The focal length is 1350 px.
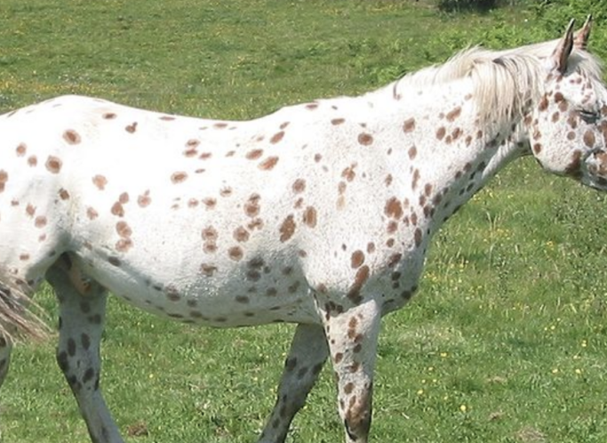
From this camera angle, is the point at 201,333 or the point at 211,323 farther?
the point at 201,333

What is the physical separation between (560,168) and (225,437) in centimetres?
341

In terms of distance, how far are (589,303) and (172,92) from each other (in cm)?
1806

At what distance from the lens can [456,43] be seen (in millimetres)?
32898

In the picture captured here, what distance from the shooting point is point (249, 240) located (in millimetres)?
8247

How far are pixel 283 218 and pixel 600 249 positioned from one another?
810 cm

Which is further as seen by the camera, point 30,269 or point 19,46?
point 19,46

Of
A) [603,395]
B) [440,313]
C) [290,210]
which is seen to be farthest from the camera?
[440,313]

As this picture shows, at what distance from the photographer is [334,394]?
11.1 m

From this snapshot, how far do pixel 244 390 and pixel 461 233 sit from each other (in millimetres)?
5925

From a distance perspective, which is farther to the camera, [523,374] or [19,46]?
[19,46]

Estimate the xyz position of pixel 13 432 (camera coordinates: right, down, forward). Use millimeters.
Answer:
(-2183, 1590, 10155)

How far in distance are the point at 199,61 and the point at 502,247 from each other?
69.3ft

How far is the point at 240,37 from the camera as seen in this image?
131 feet

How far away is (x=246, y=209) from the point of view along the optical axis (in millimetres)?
8279

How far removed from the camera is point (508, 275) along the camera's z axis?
1457 cm

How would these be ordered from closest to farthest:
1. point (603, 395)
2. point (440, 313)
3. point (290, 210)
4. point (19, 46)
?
point (290, 210), point (603, 395), point (440, 313), point (19, 46)

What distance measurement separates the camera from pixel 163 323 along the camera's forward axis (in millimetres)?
13383

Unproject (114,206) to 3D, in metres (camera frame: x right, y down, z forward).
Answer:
(-1.18, -0.09, 8.45)

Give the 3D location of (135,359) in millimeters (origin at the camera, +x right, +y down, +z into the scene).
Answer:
(-1524, 1254, 12240)

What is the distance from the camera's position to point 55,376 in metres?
11.6

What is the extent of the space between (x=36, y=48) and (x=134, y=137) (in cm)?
3026

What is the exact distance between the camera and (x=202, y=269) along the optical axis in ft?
27.3
